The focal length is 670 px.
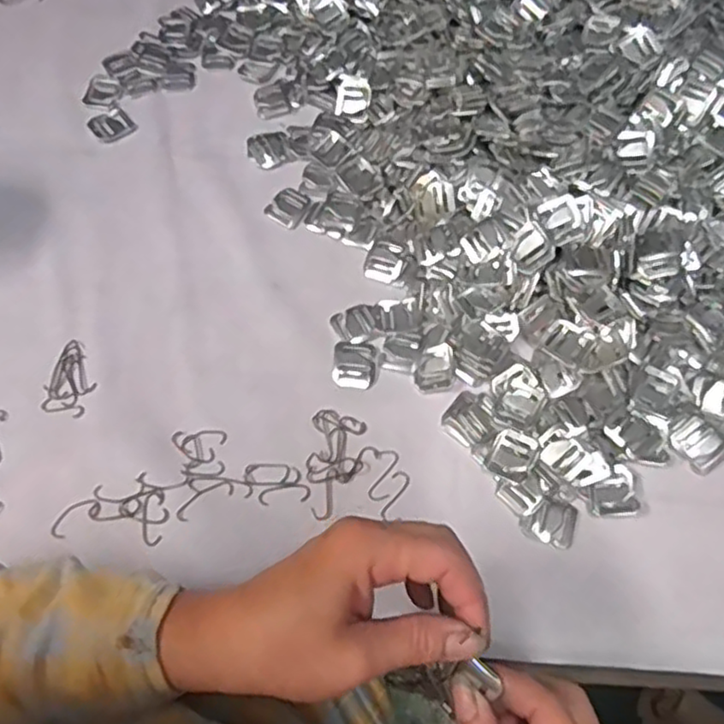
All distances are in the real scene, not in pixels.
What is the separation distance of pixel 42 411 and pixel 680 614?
44.7 cm

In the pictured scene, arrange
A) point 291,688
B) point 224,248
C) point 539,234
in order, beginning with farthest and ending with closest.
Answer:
point 224,248, point 539,234, point 291,688

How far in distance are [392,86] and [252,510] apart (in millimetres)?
371

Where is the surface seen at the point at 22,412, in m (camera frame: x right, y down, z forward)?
(-0.244, 0.037, 0.481)

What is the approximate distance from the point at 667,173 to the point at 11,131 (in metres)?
0.555

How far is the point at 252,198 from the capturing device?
0.561 metres

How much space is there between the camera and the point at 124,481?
453 millimetres

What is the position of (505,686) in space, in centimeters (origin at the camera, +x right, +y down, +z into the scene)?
(6.3, 14.2, 29.4)

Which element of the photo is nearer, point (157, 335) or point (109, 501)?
point (109, 501)

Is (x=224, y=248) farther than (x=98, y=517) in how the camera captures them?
Yes

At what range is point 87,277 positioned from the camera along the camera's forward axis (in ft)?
1.729

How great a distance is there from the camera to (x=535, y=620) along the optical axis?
41.7cm

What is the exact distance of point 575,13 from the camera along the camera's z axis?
1.861 feet

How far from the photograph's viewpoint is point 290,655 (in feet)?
0.883

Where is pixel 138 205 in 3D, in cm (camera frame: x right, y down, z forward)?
(-18.6, -13.0, 55.7)

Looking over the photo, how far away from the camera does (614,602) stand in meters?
0.420

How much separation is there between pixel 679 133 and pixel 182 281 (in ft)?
1.343

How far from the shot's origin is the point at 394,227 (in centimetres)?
53.3

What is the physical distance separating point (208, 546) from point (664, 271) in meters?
0.373

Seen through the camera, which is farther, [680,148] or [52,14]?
[52,14]

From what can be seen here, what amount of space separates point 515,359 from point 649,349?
9.9 cm

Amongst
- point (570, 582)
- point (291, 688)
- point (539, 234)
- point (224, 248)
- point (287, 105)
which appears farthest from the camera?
point (287, 105)

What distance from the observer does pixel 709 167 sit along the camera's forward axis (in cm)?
52.8
